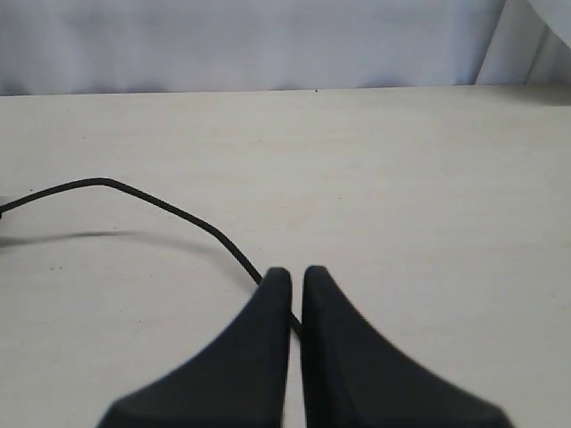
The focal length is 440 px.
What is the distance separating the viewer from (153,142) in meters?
0.558

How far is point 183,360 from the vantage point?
1.013 ft

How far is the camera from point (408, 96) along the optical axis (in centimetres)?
70.7

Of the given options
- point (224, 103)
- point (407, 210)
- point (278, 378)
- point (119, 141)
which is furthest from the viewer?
point (224, 103)

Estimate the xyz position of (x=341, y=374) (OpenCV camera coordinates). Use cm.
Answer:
(0.8, 2.7, 6.6)

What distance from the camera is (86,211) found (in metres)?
0.442

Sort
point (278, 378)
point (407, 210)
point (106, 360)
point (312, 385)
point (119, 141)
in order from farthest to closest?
point (119, 141) → point (407, 210) → point (106, 360) → point (312, 385) → point (278, 378)

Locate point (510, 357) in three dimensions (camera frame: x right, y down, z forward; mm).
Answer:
(162, 115, 319)

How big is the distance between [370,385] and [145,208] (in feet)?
1.362

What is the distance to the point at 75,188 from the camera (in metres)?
0.473

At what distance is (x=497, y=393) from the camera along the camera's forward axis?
29.5 cm

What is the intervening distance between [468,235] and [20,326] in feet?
1.281

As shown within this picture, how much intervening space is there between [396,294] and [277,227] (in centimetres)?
12.9

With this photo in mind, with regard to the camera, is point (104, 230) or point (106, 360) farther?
point (104, 230)

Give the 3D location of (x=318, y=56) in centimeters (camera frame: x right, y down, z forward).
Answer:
(5.3, -22.1, 69.4)

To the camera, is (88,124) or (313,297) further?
(88,124)

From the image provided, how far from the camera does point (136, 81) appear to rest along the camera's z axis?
2.247ft

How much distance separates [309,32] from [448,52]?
0.764ft

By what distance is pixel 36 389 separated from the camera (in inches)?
11.40

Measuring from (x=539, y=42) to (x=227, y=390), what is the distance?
83.8cm

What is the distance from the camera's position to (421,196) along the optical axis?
48.0 cm

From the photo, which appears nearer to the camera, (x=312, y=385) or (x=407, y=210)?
(x=312, y=385)

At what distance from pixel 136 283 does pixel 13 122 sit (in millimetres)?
369
